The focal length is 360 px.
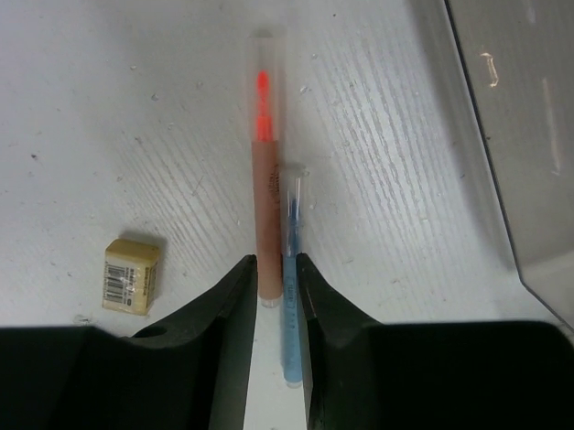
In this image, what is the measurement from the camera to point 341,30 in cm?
13.8

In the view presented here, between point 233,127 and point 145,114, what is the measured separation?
0.038 meters

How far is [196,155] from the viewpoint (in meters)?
0.158

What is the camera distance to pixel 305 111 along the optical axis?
150mm

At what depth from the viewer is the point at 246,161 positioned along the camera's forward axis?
159 mm

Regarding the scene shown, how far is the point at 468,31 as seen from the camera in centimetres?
13.7

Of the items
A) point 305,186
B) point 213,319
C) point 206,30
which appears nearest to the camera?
point 213,319

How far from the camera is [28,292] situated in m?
0.187

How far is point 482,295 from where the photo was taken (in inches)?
7.13

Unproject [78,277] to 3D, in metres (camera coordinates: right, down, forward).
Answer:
(-0.106, 0.032, 0.183)

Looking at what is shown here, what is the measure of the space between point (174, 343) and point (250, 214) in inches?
4.27

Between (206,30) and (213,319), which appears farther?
(206,30)

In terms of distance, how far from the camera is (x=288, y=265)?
174mm

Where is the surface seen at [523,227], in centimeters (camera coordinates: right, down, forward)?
(11.0, 0.6, 16.7)

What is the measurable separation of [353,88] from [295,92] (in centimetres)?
2.4

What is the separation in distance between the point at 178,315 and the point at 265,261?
0.276ft

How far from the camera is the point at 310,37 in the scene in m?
0.140

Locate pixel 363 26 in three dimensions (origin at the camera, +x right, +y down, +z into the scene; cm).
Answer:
(2.9, -7.2, 13.8)

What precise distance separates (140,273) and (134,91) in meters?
0.079

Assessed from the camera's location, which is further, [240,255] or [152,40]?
[240,255]

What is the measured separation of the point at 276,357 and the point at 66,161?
14.3 cm

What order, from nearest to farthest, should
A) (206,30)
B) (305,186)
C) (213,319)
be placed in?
(213,319), (206,30), (305,186)

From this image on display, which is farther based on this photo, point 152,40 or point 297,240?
point 297,240
